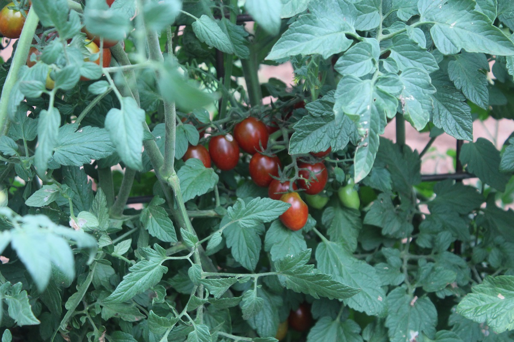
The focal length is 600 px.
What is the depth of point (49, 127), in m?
0.349
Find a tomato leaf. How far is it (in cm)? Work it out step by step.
Location: (311, 278)
Edge pixels: (276, 261), (351, 296)
Span in pixels = √((351 − 276)² + (296 − 261)²) = 83 px
Real span ≈ 6.3 cm
Depth = focal length × real span ÷ span in pixels = 600 × 6.3 ÷ 83 = 45.5 cm
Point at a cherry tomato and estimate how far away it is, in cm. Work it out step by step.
Location: (224, 151)
Edge pixels: (218, 135), (230, 169)
Span in pixels = √((230 − 218)² + (169 − 135)²) = 36 px
Real span ≈ 3.2 cm
Depth = focal length × real span ÷ span in pixels = 600 × 3.2 ÷ 36 = 53.3 cm
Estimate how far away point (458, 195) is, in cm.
60.2
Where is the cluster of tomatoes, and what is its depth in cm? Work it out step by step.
Location: (264, 167)
Edge pixels: (213, 136), (312, 195)
Span in pixels = √((312 − 213)² + (195 − 136)²) = 115 px
Real span ≈ 10.1 cm
Depth = focal length × real span ÷ span in pixels = 600 × 10.1 ÷ 115 = 52.7 cm
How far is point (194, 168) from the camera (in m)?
0.510
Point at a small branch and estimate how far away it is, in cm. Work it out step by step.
Location: (123, 193)
Edge pixels: (115, 217), (131, 169)
Span in pixels = √((131 − 115)² + (217 − 169)²) = 51 px
Real span ≈ 4.4 cm
Depth = focal length × real span ÷ span in pixels = 600 × 4.4 ÷ 51 = 51.8 cm
